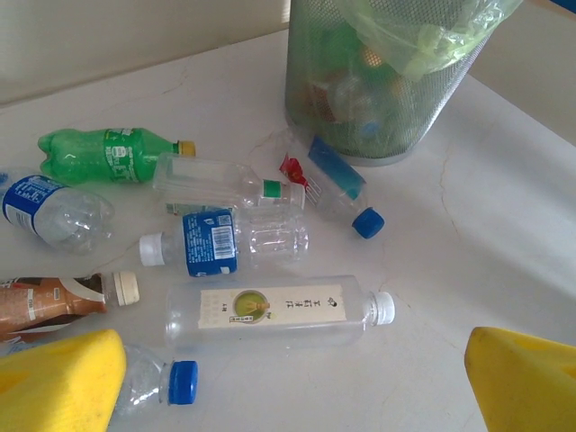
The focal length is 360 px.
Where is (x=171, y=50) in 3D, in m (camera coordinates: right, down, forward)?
(-0.197, -0.276, 0.590)

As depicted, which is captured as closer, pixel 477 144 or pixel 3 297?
pixel 3 297

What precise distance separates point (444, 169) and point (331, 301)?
11.88 inches

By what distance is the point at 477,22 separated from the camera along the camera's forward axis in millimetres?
315

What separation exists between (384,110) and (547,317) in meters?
0.293

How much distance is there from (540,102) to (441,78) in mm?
415

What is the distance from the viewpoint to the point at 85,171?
38.3cm

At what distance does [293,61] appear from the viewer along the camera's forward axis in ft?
1.396

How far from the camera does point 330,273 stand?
0.387 meters

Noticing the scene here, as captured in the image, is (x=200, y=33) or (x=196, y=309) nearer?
(x=196, y=309)

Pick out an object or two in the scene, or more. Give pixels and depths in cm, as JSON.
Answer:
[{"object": "blue-capped bottle", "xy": [337, 189], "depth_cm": 44.3}, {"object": "cream-labelled bottle", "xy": [270, 310], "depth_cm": 29.7}, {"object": "blue-labelled bottle", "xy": [225, 241], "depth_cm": 32.7}, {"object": "brown-labelled bottle", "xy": [54, 301], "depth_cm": 29.2}, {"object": "greenish bag", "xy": [423, 36], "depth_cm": 31.7}, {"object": "green bottle", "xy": [103, 155], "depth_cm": 37.6}]

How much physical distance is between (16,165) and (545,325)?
633 mm

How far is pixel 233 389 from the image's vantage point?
310 mm

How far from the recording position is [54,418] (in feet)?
0.224

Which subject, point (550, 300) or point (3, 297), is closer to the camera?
point (3, 297)

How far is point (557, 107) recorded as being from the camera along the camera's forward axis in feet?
2.078

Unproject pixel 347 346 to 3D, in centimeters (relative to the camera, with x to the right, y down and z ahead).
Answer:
(5.8, 12.8, 34.5)

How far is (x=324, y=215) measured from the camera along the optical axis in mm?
429
